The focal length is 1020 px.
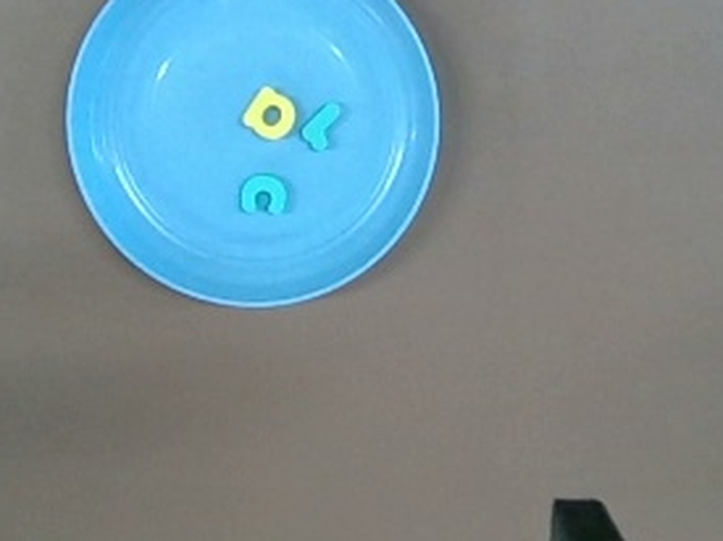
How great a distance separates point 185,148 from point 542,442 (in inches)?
10.26

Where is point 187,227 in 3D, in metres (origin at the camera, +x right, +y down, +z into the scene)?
(-0.096, -0.025, 0.560)

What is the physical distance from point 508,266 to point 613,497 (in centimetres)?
14.7

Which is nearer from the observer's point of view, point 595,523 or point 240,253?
point 595,523

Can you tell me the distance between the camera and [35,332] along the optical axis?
1.903 ft

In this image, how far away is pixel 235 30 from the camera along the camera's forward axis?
21.20 inches

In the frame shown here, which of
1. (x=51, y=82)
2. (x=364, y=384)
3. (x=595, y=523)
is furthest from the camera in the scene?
(x=364, y=384)

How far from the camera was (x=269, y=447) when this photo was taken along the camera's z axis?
0.60 metres

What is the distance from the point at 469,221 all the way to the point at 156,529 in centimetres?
25.3

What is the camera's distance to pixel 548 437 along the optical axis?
59.6cm

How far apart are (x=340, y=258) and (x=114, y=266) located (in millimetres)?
128

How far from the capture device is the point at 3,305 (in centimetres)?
57.7

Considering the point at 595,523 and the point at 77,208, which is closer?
the point at 595,523

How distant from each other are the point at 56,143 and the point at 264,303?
147mm

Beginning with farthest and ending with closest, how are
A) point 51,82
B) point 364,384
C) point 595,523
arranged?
point 364,384 → point 51,82 → point 595,523

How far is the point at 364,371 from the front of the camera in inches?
23.08

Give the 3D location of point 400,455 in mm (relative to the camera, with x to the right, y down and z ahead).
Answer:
(22, 103, 597)

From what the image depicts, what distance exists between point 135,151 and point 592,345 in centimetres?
27.6

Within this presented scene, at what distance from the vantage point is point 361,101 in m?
0.55

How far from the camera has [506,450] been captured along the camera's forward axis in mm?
597

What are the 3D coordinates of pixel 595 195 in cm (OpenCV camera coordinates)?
(12.8, -4.2, 56.6)

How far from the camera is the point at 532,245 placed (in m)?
0.57

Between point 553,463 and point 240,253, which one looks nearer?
point 240,253
